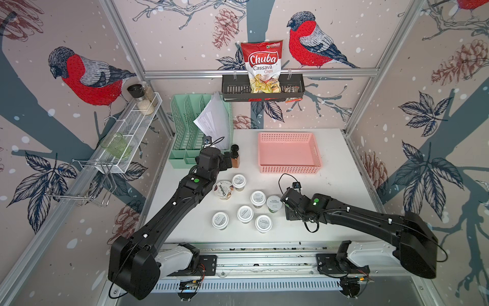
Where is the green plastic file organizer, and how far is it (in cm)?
(186, 134), 123.2 cm
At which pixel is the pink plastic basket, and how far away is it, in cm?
(280, 152), 113.5 cm
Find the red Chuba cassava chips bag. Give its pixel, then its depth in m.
(263, 79), 0.869 m
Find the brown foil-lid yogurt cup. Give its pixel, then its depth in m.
(223, 190), 0.913 m
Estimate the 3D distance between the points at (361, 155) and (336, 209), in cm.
76.9
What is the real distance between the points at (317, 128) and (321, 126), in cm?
3.1
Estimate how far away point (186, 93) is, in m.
1.070
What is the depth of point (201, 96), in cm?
105.3
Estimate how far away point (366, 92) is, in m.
1.031
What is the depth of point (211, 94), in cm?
102.6
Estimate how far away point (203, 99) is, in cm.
107.6
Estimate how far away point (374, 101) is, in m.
1.019
